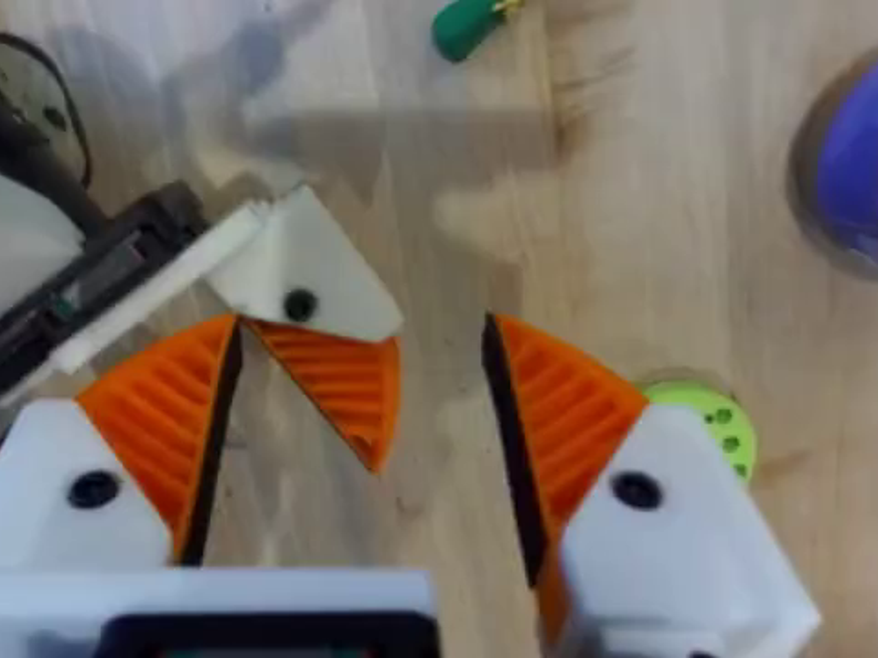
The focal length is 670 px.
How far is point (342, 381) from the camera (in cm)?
22.5
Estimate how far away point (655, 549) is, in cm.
11.4
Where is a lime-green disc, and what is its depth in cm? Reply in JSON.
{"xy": [738, 428], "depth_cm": 38.7}
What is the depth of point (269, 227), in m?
0.20
